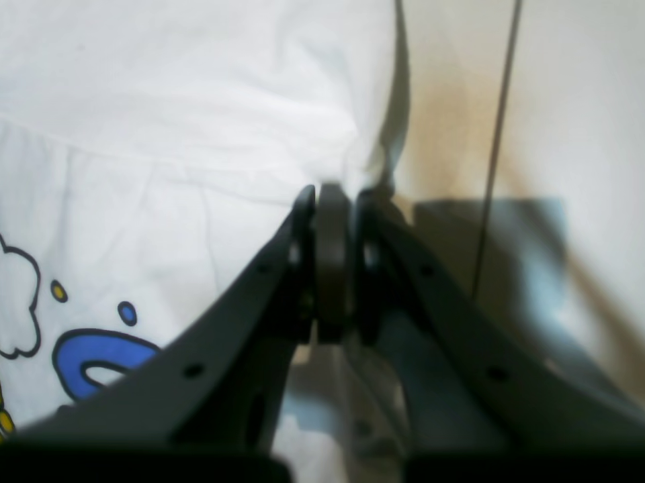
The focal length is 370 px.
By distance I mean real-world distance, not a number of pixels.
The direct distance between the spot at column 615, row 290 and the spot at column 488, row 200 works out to 40mm.
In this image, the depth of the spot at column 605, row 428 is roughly 47mm.
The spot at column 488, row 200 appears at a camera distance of 103mm.
